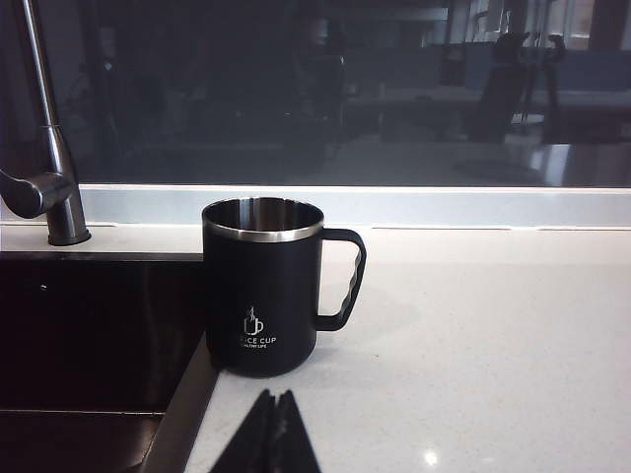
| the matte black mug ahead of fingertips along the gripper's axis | 161 mm |
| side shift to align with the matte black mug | 31 mm to the left |
